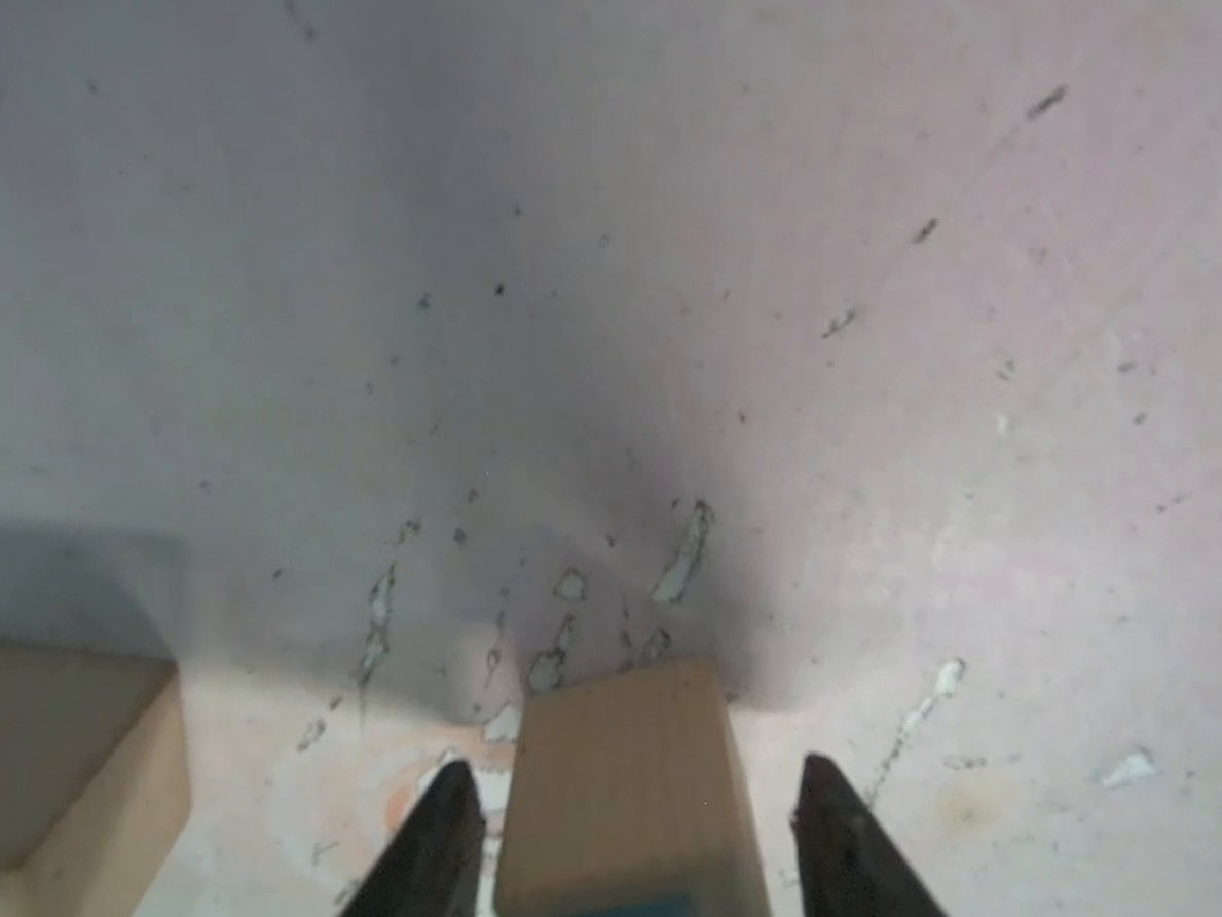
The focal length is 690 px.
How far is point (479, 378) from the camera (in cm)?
8.3
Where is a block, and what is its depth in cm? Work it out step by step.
Pixel: (627, 843)
Opposite edges: (508, 803), (748, 803)
Size in the image = 748 − 508 = 240 px
Physical size ≈ 2.9 cm
Depth = focal length × physical size / size in the image = 690 × 2.9 / 240 = 8.3 cm
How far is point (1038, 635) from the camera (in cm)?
9.8
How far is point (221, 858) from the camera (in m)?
0.112
